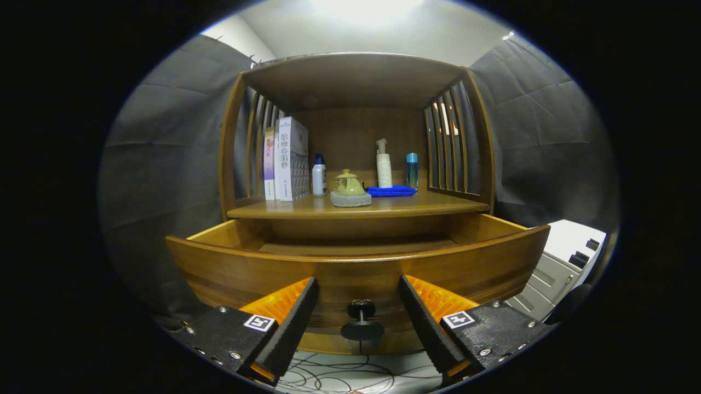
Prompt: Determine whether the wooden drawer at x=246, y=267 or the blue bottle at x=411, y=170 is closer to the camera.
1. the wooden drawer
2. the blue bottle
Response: 1.

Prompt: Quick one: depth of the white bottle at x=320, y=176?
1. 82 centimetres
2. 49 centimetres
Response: 2.

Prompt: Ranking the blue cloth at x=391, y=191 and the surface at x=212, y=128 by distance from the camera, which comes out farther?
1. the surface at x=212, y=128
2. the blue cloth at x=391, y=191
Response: 1.

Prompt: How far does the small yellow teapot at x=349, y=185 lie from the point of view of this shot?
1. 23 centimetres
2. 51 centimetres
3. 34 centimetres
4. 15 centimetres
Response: 3.

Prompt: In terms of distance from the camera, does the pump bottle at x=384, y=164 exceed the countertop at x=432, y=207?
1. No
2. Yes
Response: 2.

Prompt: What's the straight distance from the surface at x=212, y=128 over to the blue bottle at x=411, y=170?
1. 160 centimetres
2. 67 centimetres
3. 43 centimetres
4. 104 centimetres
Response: 4.

